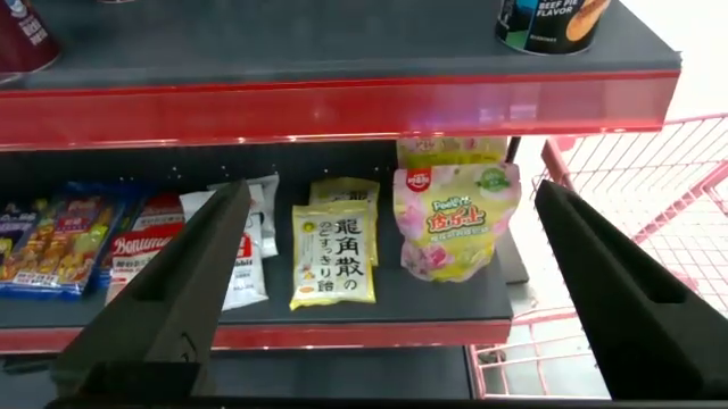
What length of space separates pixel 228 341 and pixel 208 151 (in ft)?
1.114

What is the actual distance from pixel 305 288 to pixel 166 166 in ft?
1.241

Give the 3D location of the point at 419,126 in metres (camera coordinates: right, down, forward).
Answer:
(0.038, -0.053, 0.241)

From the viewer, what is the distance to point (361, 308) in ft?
1.869

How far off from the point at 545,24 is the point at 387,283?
44.9cm

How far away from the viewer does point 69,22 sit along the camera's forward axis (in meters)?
0.305

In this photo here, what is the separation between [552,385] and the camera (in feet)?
3.384

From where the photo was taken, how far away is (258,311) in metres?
0.571

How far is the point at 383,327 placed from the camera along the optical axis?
0.559 metres

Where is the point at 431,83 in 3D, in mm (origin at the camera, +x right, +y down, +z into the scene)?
(44, -77, 228)

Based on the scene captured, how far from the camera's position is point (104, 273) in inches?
24.25

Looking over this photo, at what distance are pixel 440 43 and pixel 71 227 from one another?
706mm

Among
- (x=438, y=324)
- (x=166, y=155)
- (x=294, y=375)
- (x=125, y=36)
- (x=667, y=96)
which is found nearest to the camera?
(x=667, y=96)

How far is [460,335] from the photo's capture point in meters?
0.566

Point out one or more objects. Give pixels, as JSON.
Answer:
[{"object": "red wire cart", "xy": [648, 170]}]

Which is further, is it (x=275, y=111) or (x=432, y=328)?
(x=432, y=328)

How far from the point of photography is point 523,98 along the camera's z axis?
232 mm

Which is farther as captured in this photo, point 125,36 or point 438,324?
point 438,324
